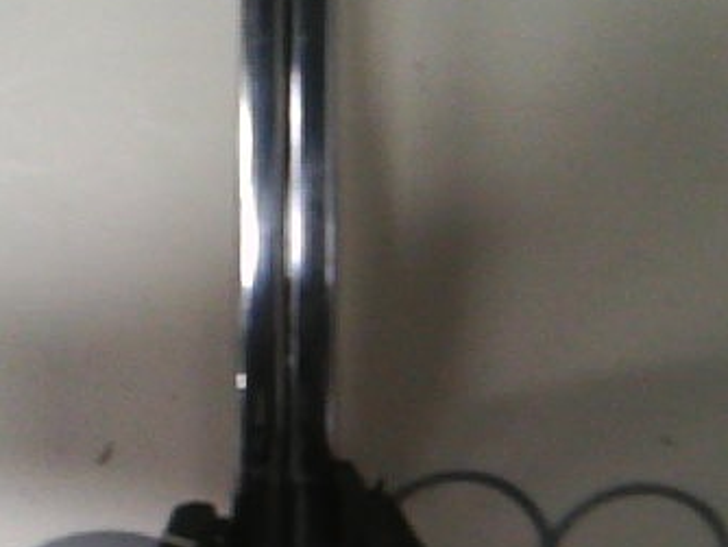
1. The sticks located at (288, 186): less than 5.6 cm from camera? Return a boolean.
False
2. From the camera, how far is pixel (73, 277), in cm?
12.3 cm
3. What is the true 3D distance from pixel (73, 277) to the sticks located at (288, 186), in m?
0.028 m
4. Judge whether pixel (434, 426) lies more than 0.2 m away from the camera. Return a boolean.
False
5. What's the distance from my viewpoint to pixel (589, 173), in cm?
12.3 cm
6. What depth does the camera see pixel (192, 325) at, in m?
0.125 m
